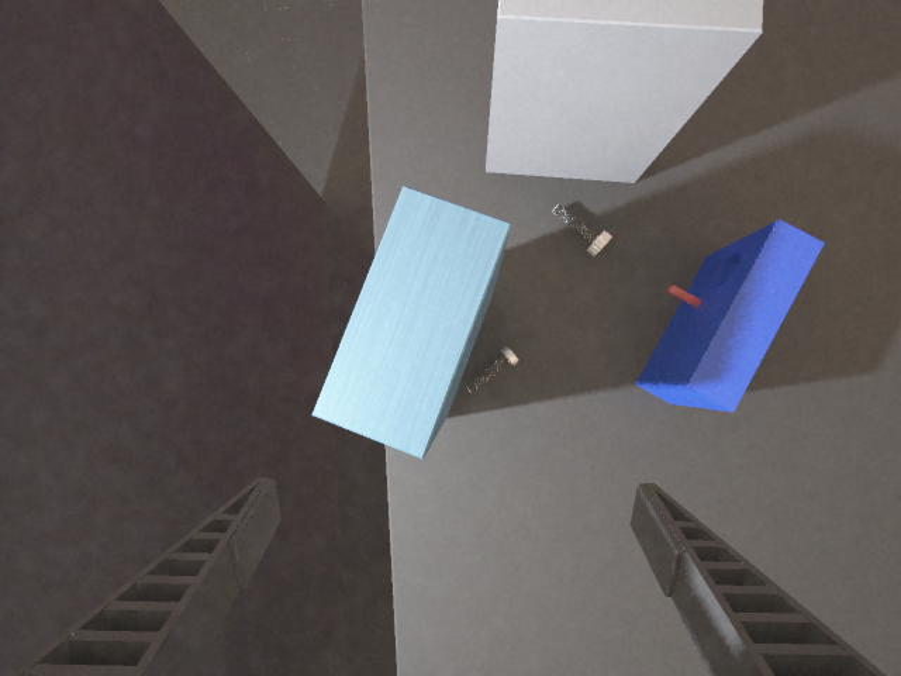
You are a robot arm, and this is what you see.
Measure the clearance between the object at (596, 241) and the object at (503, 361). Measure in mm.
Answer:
94
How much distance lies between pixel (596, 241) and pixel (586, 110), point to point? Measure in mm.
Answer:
93
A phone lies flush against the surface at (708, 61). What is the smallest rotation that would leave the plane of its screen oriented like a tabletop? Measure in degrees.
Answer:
90
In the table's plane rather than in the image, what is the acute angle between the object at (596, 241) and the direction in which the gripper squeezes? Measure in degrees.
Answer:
41
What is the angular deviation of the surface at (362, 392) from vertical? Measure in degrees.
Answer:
90
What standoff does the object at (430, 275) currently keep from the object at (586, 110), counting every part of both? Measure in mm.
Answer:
93
